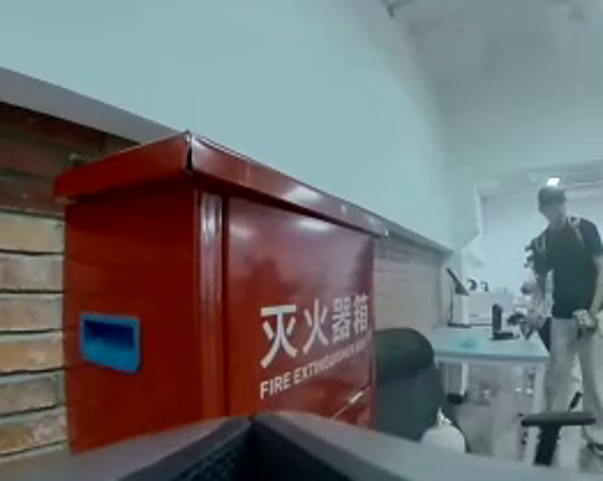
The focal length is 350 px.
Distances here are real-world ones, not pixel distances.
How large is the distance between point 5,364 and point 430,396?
4.294ft

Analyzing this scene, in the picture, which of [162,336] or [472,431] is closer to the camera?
[162,336]

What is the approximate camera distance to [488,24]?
2.25 metres

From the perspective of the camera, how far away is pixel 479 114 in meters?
2.94

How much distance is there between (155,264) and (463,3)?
2766 mm

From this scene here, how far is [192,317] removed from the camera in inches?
7.34

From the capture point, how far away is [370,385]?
43.4 cm

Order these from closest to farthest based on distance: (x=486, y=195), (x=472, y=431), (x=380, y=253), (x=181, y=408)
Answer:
(x=181, y=408), (x=380, y=253), (x=472, y=431), (x=486, y=195)

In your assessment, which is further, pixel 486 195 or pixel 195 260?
pixel 486 195

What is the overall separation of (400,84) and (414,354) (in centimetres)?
139.0

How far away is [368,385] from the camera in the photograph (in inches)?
16.94

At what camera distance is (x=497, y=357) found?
1.86m

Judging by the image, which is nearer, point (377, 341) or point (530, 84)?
point (377, 341)

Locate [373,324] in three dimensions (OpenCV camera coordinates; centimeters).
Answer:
(9.3, 10.8, 44.5)

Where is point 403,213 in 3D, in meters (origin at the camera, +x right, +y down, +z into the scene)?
(0.465, -0.121, 1.587)

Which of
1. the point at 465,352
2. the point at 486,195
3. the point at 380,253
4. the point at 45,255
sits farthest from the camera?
the point at 486,195

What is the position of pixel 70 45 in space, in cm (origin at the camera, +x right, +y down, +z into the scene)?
(-28.5, -25.2, 35.0)

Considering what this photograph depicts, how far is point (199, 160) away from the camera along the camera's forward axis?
6.99 inches

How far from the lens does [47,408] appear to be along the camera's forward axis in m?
0.40

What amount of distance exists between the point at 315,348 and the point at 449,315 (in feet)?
10.62

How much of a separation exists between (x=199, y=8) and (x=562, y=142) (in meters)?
3.17

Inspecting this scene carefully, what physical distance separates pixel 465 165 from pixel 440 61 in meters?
0.94

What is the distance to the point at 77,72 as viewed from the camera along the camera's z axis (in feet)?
1.18
